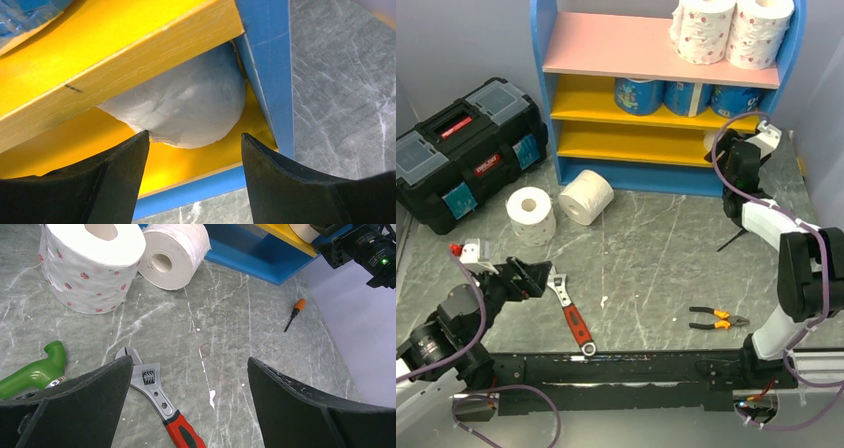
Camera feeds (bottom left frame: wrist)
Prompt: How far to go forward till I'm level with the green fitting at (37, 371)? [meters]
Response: 0.027 meters.

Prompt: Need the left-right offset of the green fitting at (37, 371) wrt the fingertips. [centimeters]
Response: Roughly 17.1 centimeters left for the green fitting at (37, 371).

